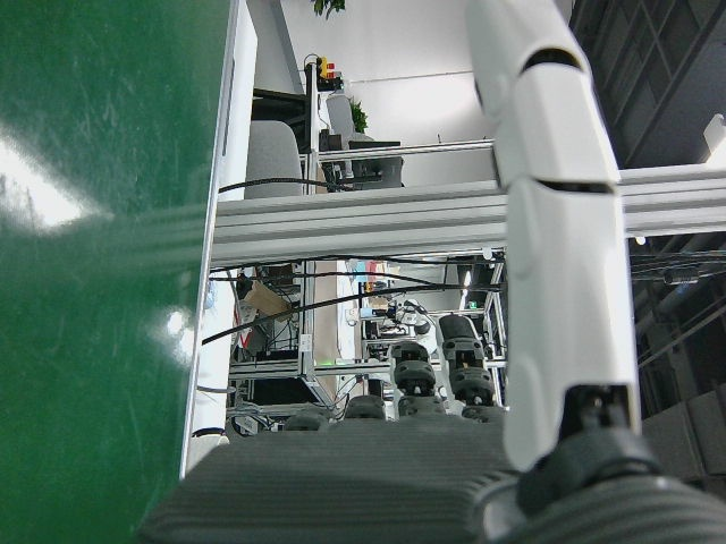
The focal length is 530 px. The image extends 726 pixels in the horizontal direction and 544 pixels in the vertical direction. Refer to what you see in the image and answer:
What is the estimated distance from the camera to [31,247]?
7.03 inches

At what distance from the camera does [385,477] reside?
8.3 cm

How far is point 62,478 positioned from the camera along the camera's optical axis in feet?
0.62

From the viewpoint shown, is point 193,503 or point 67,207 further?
point 67,207

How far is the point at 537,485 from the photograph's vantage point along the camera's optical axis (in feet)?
0.23

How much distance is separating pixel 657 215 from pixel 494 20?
457 millimetres

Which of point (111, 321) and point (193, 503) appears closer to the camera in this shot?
point (193, 503)

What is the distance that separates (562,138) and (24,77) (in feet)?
0.60

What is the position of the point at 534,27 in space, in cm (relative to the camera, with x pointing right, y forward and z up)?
(2.8, 8.7, 4.1)

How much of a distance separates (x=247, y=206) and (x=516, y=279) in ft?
1.52

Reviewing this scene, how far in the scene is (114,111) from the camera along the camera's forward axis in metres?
0.24

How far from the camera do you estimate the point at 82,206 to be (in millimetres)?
210

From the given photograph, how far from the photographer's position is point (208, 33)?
39.1cm

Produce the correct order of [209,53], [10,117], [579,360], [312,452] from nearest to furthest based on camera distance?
[579,360] → [312,452] → [10,117] → [209,53]

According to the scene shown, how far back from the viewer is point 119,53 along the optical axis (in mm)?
245

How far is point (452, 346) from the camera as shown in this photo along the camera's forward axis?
242mm

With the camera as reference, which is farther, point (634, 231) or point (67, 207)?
point (634, 231)

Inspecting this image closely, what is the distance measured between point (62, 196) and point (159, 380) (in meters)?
0.11

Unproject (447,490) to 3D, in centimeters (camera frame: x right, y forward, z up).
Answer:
(1.2, 7.9, -3.2)

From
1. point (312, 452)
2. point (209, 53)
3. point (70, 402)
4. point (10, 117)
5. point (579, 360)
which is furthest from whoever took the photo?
point (209, 53)

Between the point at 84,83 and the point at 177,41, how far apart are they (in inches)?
4.93

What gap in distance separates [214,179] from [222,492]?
339mm

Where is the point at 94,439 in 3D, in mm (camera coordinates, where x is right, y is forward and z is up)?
(-109, 211, -66)
